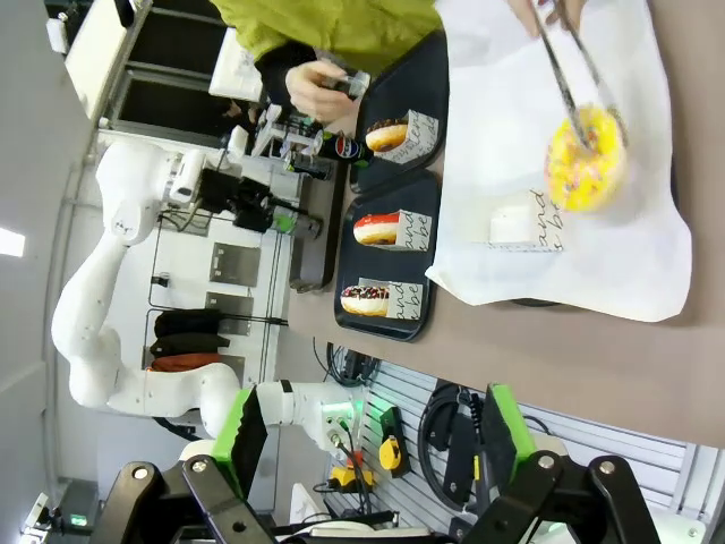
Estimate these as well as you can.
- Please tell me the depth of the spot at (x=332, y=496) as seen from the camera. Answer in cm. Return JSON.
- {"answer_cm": 107.4}
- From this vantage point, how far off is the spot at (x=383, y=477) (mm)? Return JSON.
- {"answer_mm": 878}
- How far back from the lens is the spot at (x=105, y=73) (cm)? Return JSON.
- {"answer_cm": 334.2}
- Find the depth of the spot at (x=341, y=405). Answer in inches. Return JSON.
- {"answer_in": 40.2}
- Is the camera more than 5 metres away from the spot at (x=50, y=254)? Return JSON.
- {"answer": false}
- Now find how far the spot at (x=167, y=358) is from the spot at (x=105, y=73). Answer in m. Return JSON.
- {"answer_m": 3.070}
